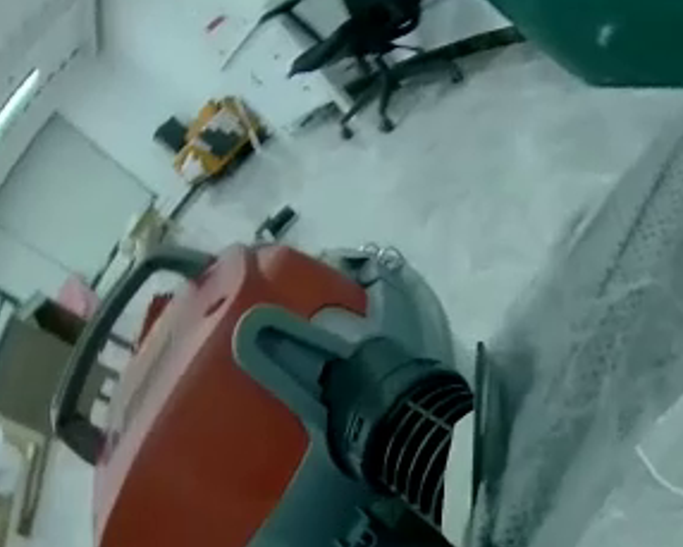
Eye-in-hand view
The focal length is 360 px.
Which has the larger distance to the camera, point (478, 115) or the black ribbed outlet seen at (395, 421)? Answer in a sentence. Comparing how far point (478, 115) and the black ribbed outlet seen at (395, 421) are from the camera, the farther is point (478, 115).
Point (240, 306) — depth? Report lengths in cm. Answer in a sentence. From where the picture was taken, point (240, 306) is about 16.0 centimeters away.
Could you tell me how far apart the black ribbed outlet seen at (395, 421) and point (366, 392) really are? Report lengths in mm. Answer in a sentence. A straight line from the black ribbed outlet seen at (395, 421) to point (366, 392) would be 17 millimeters long.
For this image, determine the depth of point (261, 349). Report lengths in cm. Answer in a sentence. From the viewpoint of this photo, point (261, 349) is 14.5 centimeters away.
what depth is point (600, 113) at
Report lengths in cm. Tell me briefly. Looking through the camera, point (600, 113) is about 81.5 centimeters away.
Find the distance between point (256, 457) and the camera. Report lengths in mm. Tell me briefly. The z-distance from the camera to point (256, 457) is 146 millimeters.
